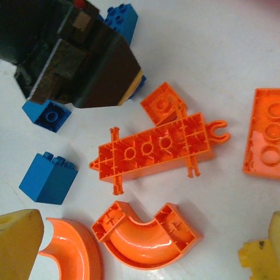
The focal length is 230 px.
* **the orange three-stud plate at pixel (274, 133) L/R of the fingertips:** right
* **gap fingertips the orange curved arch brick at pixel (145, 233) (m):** 0.09
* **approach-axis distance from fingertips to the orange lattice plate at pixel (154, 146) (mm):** 91
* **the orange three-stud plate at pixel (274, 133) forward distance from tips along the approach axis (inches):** 3
